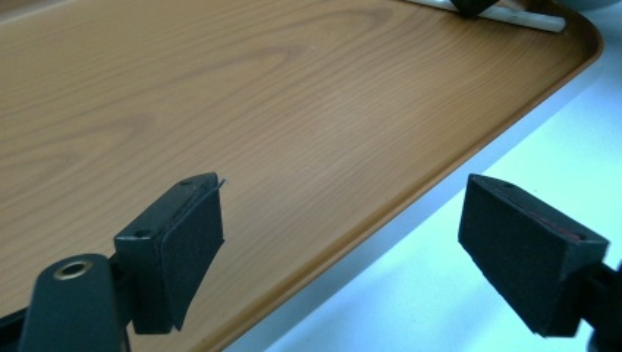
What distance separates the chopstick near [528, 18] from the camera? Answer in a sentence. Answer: I'd say 220 mm.
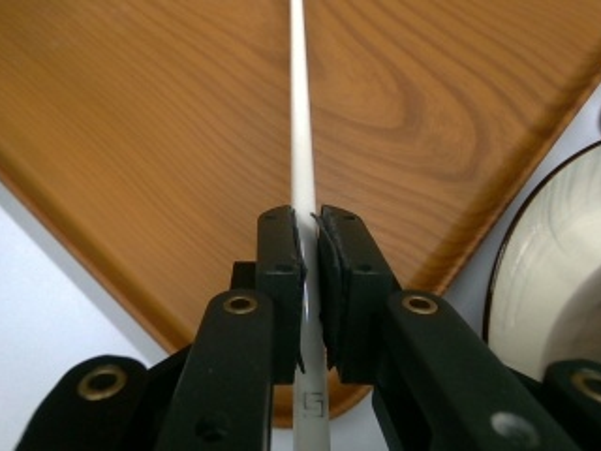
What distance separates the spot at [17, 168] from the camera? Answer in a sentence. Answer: I'd say 147 mm.
